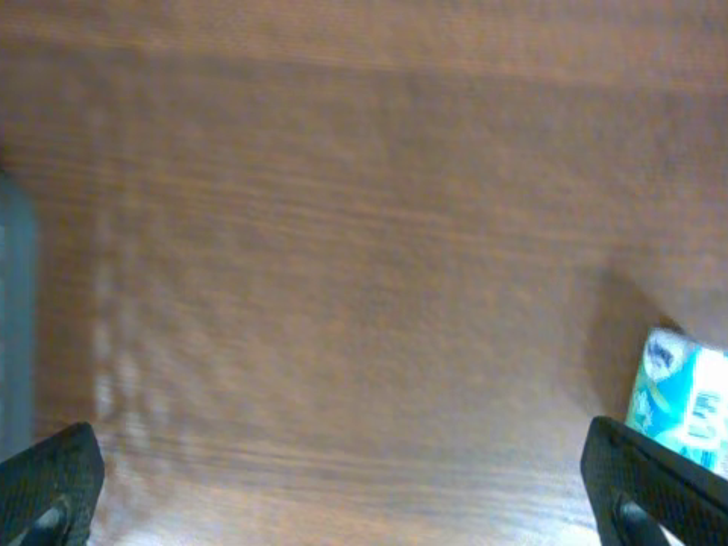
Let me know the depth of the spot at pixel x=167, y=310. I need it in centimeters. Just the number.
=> 31.9
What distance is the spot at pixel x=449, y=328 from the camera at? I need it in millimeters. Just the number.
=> 305
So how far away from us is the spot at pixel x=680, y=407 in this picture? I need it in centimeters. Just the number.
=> 25.0
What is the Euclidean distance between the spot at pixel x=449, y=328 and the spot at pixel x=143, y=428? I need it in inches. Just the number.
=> 8.6
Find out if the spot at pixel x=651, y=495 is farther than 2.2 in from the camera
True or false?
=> True.
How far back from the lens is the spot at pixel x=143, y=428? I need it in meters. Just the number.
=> 0.330
